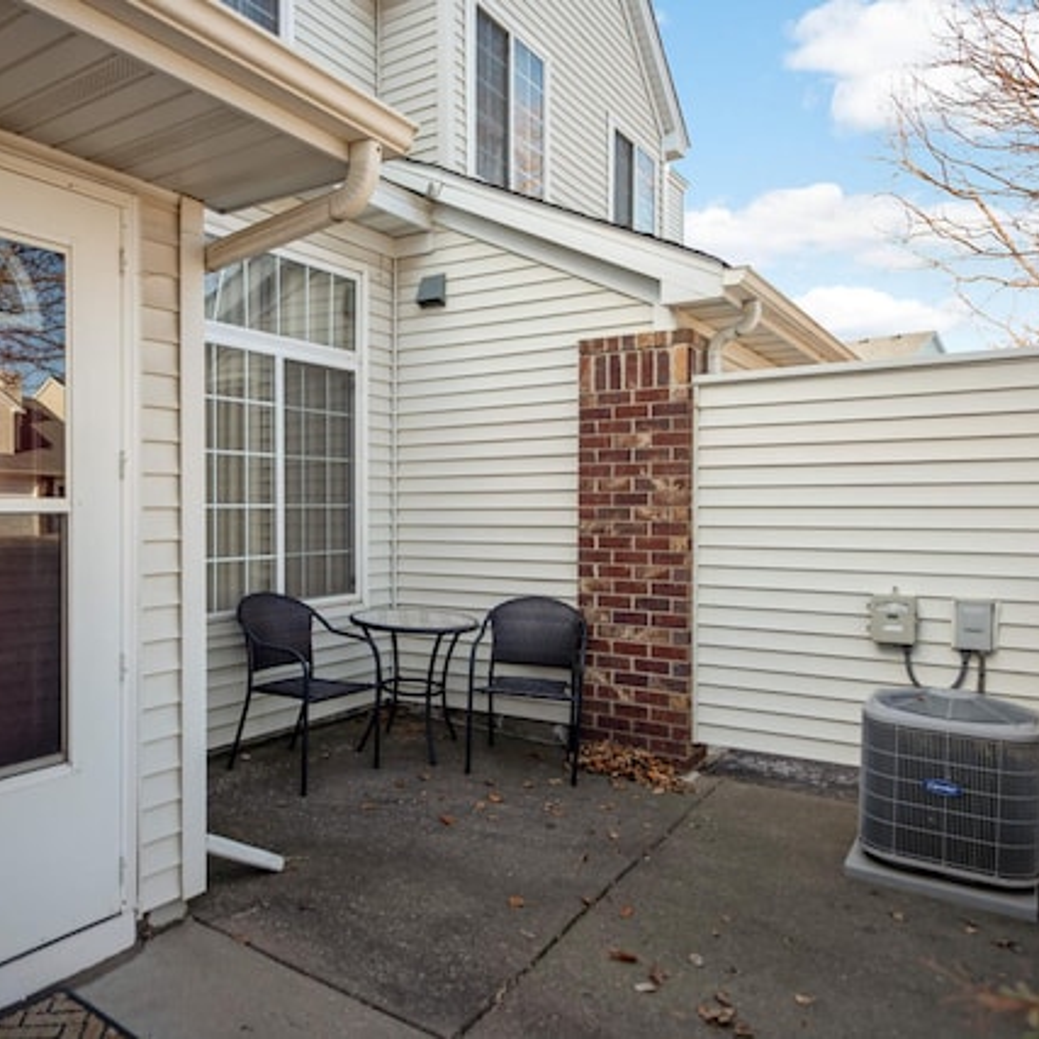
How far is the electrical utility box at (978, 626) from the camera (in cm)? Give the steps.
Edge pixels: (975, 599), (975, 653)
Actual span ≈ 22.6 cm
Span in the image = 653 - 599 = 54 px
Focal length ≈ 860 px
Distance = focal length * actual span / span in the image = 860 * 22.6 / 54 = 359.9 cm
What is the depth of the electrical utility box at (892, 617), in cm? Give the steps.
Edge pixels: (894, 592), (893, 646)
Actual span ≈ 24.0 cm
Span in the image = sqrt((894 - 893)^2 + (646 - 592)^2) = 54 px
Distance = focal length * actual span / span in the image = 860 * 24.0 / 54 = 382.2 cm
